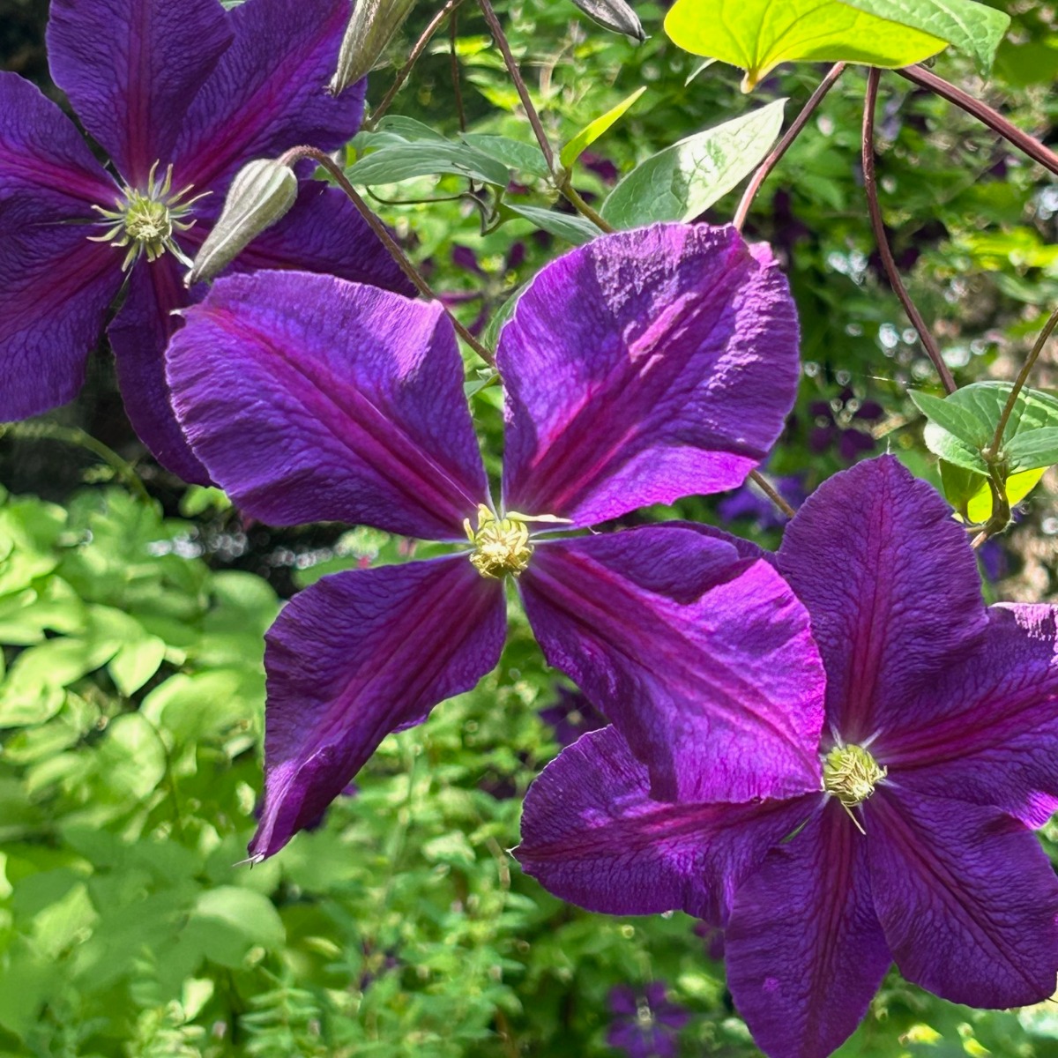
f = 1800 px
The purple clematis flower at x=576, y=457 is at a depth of 317 millimetres.
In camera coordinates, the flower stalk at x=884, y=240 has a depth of 409 millimetres.
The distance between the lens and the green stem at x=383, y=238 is 342 millimetres.
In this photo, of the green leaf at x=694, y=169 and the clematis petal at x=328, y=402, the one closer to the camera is the clematis petal.
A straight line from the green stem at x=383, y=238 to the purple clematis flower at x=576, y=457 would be 61 millimetres long.
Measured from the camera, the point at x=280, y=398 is 300 millimetres away.
